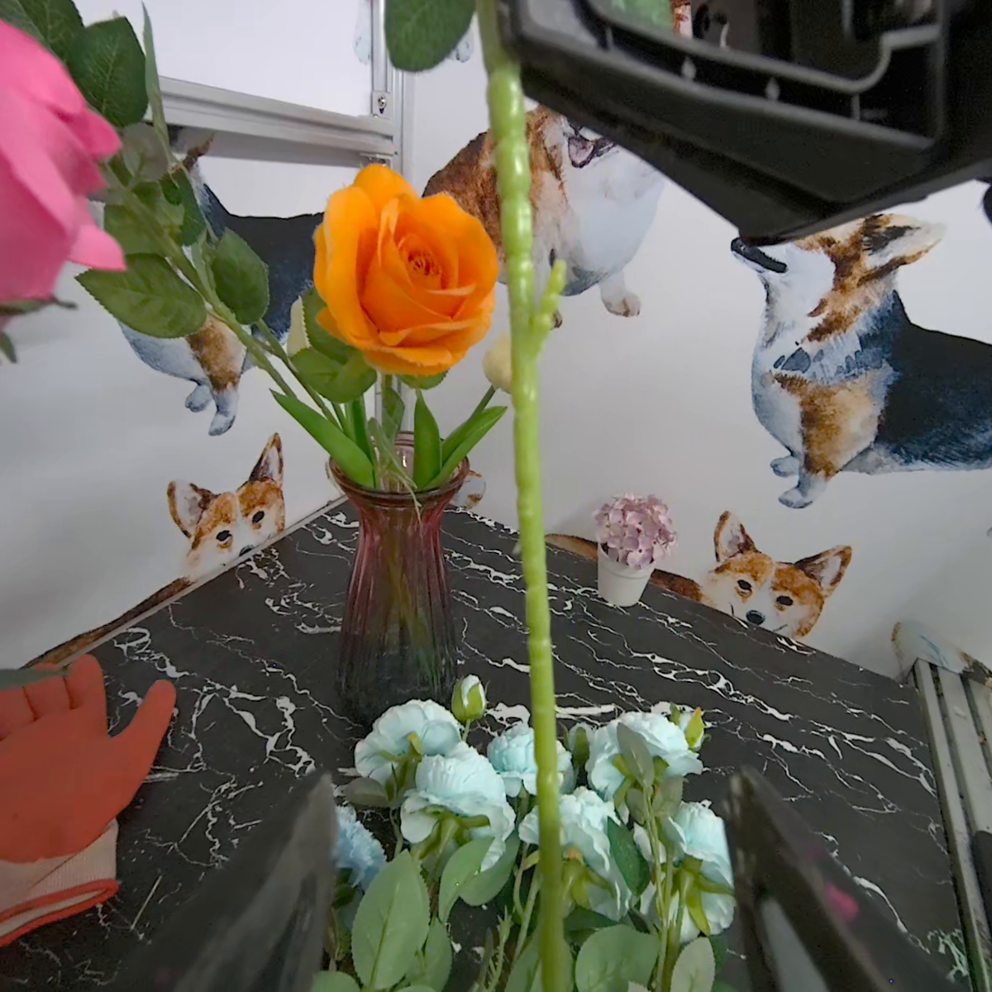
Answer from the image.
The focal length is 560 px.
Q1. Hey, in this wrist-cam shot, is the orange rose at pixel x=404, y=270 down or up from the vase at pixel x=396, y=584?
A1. up

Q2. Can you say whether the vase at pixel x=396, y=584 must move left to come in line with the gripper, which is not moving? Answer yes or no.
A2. No

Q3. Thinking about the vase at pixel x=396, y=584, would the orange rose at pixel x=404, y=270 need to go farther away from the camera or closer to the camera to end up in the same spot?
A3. farther

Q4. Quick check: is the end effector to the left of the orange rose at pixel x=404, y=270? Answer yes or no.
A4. No

